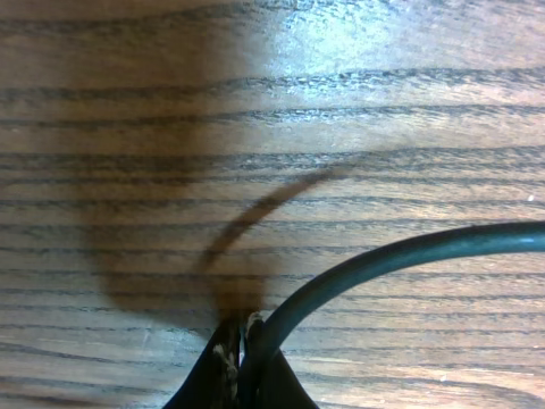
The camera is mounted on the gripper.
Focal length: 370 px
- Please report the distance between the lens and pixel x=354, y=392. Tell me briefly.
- About 11.1 centimetres from the camera.
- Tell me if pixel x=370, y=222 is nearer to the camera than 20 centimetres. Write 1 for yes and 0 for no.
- 1
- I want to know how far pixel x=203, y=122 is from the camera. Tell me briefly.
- About 7.5 centimetres from the camera.
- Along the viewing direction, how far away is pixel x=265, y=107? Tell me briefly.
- 7.6 centimetres.
